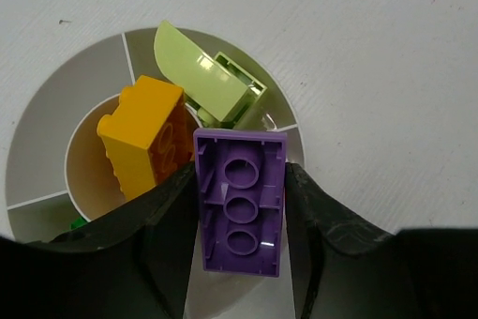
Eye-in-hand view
Sweeping across the picture rightward, which of the long purple lego located at x=240, y=164 or the orange-yellow brick located at x=144, y=134 gets touched last?
the long purple lego

Splitting the image down the middle, would the left piece hold less or more of the orange-yellow brick located at x=144, y=134 than the right piece?
more

